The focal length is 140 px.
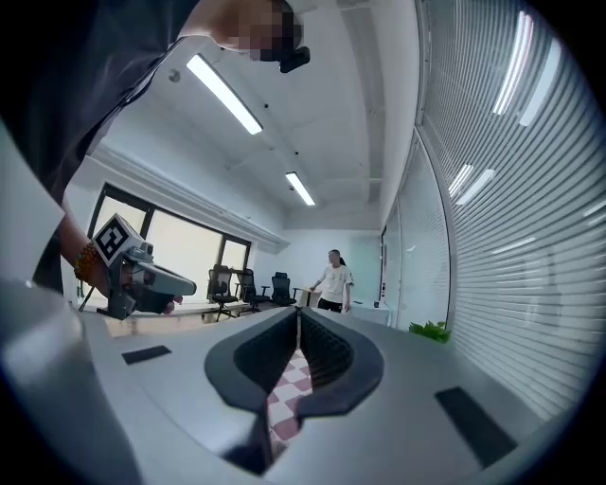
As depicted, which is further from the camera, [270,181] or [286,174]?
[270,181]

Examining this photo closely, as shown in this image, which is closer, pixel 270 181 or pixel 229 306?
pixel 229 306

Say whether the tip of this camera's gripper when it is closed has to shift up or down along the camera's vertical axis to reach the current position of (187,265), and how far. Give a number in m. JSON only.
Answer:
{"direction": "down", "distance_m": 0.492}

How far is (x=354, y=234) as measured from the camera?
4.033 metres

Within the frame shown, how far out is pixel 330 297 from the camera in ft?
6.975

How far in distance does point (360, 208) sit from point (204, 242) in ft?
14.192

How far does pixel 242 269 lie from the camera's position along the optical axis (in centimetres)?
393.6

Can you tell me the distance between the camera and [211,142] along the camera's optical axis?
7.733 ft

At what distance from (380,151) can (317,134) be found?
4.255 ft

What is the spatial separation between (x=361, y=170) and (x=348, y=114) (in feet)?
4.324

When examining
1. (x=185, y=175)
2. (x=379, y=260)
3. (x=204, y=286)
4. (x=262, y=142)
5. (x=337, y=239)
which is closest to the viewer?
(x=185, y=175)

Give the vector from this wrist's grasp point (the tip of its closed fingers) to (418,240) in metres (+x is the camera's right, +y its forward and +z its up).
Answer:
(1.067, 0.960, 0.049)

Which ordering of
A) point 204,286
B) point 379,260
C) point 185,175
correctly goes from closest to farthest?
point 185,175, point 204,286, point 379,260

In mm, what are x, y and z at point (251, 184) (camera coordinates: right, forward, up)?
(-1283, 3540, 1461)

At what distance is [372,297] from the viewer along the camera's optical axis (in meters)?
3.389

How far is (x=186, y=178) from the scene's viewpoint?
205.9 centimetres

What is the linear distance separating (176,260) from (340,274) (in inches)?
121.31

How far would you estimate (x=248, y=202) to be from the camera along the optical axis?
3522mm

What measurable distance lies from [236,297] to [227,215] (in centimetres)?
166.7

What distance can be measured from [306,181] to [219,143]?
215.8 cm

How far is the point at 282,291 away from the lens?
373.3cm

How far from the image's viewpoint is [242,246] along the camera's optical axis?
394.6cm

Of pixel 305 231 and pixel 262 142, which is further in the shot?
pixel 305 231

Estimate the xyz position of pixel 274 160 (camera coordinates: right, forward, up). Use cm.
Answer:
(-58.6, 297.7, 178.6)

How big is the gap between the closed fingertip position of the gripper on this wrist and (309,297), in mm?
4004

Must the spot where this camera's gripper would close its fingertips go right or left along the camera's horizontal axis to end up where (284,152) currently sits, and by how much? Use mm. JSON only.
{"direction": "left", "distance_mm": 290}

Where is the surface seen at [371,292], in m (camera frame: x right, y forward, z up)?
(1.888, 3.438, -1.390)
